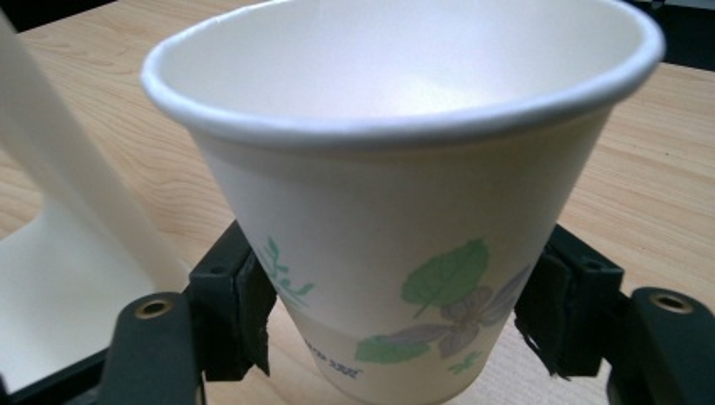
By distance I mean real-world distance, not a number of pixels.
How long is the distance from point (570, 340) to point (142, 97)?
34.1 centimetres

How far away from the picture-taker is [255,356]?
7.4 cm

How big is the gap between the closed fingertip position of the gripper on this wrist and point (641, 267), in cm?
14.3

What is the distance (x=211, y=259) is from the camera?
0.07 metres

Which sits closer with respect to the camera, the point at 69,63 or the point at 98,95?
the point at 98,95

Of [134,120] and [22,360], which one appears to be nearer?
[22,360]

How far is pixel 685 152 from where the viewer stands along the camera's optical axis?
227 mm

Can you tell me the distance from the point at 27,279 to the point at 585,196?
0.29 m

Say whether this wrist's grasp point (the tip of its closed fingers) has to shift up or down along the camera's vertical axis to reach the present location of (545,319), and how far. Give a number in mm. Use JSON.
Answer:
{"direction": "down", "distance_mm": 18}

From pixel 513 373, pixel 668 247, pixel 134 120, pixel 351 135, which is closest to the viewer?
pixel 351 135

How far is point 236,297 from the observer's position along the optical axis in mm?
69

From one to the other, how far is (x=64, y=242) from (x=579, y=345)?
21.5 cm

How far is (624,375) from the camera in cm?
6.5

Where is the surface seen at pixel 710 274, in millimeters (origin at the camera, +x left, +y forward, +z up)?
(-164, 170, -34)

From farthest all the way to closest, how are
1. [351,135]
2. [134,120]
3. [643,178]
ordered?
1. [134,120]
2. [643,178]
3. [351,135]

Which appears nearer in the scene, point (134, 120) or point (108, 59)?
point (134, 120)

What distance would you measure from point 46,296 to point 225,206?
8.9 centimetres

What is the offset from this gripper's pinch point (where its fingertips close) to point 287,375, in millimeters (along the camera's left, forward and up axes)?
(37, 34, -63)

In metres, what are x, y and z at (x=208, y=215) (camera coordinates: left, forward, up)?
(0.085, 0.208, -0.007)

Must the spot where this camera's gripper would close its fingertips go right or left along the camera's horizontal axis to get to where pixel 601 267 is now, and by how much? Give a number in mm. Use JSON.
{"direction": "right", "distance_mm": 37}

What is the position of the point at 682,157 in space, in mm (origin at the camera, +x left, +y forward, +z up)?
(-201, 224, 27)

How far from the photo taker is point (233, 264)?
71 mm

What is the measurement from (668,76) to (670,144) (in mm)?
96

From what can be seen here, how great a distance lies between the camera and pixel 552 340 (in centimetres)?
7.4

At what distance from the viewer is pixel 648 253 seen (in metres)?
0.18

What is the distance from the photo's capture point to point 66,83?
1.077ft
